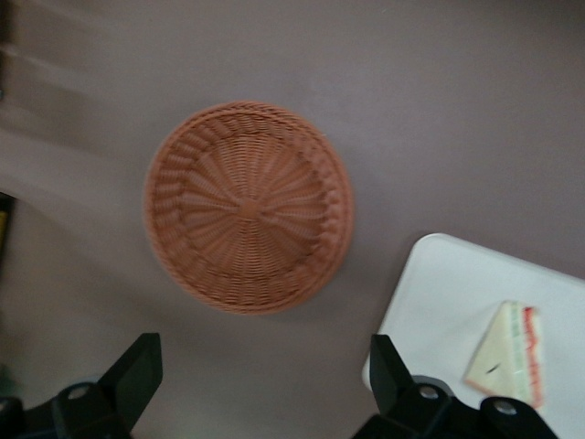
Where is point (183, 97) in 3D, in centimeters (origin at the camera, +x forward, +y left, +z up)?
(52.6, 16.6, 18.9)

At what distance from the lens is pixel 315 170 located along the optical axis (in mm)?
504

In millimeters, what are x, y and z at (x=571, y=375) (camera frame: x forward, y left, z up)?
(520, -407, -222)

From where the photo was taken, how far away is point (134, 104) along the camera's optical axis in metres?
0.537

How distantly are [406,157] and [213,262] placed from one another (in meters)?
0.325

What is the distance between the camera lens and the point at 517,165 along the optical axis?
0.488 meters

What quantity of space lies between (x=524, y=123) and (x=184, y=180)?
0.485 meters

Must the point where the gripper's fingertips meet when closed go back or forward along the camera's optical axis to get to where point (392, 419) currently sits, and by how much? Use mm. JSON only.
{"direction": "back", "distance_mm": 75}

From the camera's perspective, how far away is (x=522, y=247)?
503mm

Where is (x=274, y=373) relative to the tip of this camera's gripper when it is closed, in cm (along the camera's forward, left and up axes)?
(41.2, 2.1, -19.0)

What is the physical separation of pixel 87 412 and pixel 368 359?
0.513 m

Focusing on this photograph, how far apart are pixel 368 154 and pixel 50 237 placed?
0.532 meters

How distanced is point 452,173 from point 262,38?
12.99 inches

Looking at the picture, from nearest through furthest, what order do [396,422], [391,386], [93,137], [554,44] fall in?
[396,422], [391,386], [554,44], [93,137]

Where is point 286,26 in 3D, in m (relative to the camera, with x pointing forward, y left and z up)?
(0.495, 0.012, 0.278)

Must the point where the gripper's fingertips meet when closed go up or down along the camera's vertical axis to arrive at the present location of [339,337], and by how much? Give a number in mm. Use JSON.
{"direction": "down", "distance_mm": 124}

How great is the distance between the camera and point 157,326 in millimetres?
587

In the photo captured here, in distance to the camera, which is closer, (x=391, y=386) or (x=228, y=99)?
(x=391, y=386)

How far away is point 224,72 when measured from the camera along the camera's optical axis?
51.4 cm

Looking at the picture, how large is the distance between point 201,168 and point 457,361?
0.483 meters

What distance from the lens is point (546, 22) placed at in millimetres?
460

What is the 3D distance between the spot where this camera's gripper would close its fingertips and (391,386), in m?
0.066

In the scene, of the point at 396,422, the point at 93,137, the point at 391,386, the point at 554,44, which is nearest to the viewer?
the point at 396,422

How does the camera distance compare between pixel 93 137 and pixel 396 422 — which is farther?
pixel 93 137

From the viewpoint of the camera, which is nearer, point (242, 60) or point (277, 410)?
point (242, 60)

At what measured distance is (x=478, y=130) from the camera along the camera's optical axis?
19.18 inches

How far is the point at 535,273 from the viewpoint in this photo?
19.85 inches
